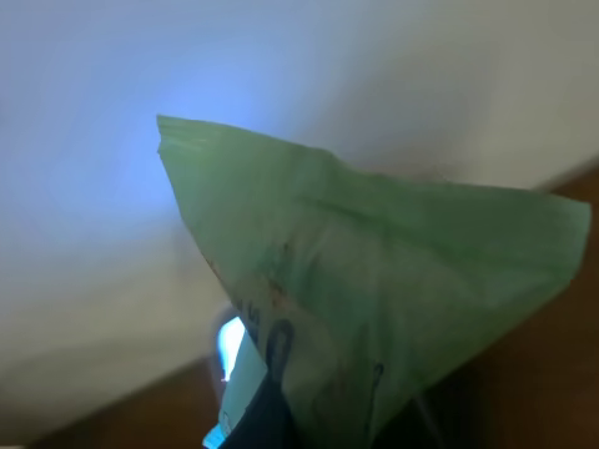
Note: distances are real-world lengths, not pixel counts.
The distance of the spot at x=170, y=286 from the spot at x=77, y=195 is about 8.9 centimetres.
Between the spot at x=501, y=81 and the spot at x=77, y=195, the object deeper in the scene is the spot at x=77, y=195.
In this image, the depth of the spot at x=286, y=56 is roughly 13.5 centimetres.
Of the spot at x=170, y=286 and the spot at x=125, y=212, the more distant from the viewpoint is the spot at x=170, y=286.
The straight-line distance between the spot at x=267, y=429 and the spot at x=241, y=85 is 11.6 centimetres.
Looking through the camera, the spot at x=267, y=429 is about 6.1 centimetres away.
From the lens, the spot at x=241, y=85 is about 14.4 centimetres away.
